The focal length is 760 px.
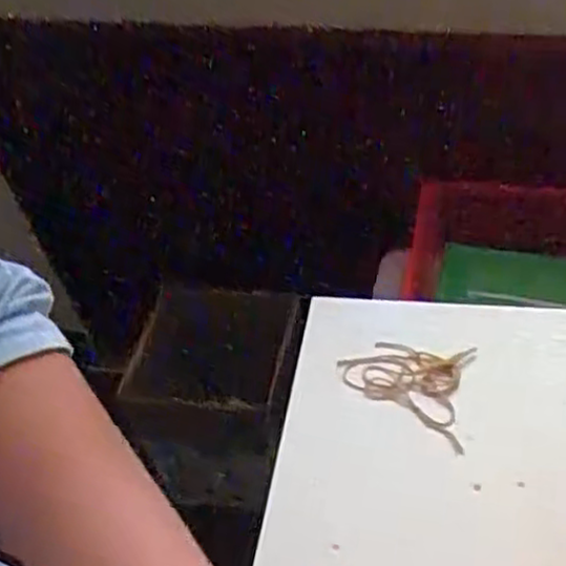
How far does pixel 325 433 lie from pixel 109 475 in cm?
29.4

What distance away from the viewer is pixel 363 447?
1.973 feet

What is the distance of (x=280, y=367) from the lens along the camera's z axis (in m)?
0.667

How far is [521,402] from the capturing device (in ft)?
2.003

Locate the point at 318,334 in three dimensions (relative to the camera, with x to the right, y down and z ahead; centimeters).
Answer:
(3.5, 4.9, 68.3)

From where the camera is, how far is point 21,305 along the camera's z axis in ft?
1.220

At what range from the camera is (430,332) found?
662 mm

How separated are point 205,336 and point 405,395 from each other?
0.600 feet

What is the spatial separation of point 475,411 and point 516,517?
0.336 ft

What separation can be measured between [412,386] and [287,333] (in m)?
0.116

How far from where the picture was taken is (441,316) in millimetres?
677

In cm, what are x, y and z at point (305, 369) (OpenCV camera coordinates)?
(2.2, 7.8, 65.8)

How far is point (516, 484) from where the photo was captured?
1.808ft

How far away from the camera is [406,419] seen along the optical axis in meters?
0.611

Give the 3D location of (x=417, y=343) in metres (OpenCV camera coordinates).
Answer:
(0.121, 0.056, 0.658)

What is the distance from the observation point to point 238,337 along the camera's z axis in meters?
0.670

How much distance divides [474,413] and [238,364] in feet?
0.692
